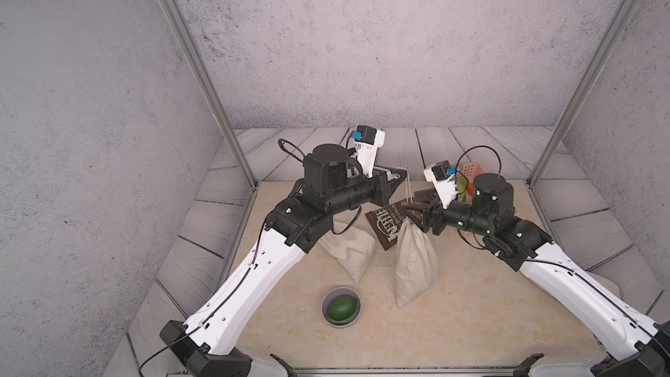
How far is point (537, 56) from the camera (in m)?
0.895
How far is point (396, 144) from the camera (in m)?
1.134
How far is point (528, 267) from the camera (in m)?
0.500
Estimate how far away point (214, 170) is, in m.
0.999
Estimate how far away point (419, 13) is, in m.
0.811
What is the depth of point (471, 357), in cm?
80.6
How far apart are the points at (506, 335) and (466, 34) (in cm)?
86.3
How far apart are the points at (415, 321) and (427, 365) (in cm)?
11.7
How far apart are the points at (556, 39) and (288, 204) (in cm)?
90.1
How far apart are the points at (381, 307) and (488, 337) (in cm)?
31.4
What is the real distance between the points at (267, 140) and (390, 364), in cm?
86.9
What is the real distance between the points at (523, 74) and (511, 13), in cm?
19.5
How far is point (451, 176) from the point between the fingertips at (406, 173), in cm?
9.2
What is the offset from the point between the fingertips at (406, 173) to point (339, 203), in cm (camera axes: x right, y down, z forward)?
-12.8, 6.3, -10.6
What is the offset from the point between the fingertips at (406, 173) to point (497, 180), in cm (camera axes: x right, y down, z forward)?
15.5, 2.2, -8.7
